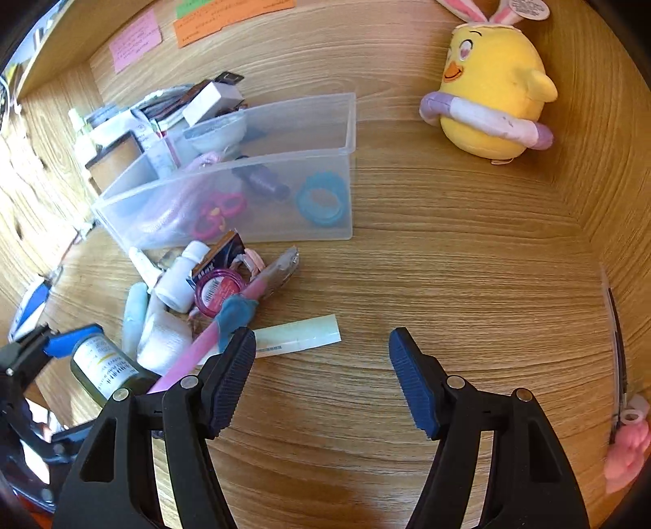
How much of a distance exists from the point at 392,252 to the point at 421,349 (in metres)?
0.072

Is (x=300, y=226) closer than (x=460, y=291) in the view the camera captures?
No

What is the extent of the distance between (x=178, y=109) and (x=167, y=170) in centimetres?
11.2

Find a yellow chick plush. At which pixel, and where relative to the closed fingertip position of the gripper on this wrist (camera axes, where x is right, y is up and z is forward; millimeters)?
[492,94], offset (158, 199, 19)

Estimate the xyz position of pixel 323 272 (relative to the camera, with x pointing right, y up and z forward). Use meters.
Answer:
(0.002, -0.002, 0.168)

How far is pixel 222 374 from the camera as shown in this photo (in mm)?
77

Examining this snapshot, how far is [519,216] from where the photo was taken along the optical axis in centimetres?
16.9

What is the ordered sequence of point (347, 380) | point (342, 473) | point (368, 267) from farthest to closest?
point (368, 267), point (347, 380), point (342, 473)

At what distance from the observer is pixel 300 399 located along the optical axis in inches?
4.62

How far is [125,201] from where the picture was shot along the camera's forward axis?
0.540ft

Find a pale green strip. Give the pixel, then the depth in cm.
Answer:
[301,336], 12.7 cm

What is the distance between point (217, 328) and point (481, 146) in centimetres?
28.4

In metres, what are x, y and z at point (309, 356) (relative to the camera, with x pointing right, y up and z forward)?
(-0.006, -0.047, 0.133)

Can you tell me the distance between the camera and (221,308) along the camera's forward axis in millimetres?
137

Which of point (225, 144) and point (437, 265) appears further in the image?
point (225, 144)

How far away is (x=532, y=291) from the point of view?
126 millimetres

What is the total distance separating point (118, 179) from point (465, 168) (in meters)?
0.382

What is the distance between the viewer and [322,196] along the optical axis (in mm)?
153

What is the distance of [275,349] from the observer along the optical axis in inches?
4.95
